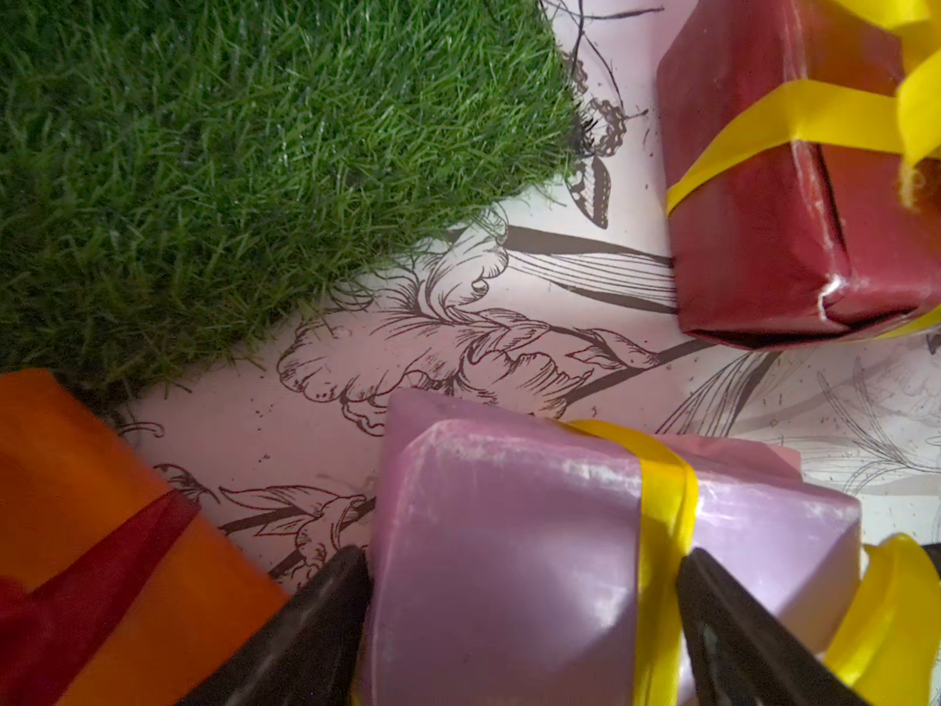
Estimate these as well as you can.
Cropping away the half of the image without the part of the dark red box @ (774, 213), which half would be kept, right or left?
Right
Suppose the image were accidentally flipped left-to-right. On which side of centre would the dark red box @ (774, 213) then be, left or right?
Left
